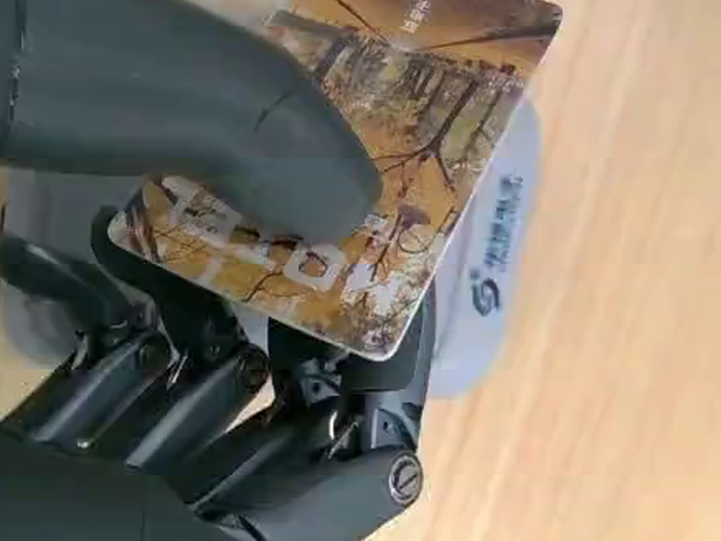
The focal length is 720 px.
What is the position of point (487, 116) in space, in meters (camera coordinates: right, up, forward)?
(0.025, 0.031, 0.145)

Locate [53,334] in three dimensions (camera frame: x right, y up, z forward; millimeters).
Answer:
(-84, -18, 195)

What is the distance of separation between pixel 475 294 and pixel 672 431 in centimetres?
9.2

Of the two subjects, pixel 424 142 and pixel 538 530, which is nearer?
pixel 424 142

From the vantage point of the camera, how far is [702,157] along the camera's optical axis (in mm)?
225

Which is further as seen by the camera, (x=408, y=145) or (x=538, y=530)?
(x=538, y=530)

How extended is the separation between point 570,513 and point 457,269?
96 millimetres

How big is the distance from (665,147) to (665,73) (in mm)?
22

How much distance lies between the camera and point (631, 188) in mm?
221

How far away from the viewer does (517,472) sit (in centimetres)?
22.4

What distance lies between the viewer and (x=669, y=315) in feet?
0.76

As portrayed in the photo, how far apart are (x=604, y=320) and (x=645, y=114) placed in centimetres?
6.4

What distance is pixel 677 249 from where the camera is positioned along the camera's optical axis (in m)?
0.23

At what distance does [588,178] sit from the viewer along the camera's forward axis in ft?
0.71

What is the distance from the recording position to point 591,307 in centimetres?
22.3

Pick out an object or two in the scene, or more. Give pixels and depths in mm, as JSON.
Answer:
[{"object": "card", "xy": [416, 122], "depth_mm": 146}]

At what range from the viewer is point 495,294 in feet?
0.69
